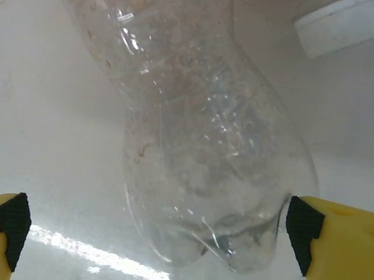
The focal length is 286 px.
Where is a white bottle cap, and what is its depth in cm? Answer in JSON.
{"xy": [340, 23], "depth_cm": 10.1}
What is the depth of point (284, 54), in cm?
14.4
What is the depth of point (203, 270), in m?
0.151
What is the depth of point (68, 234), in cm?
16.0
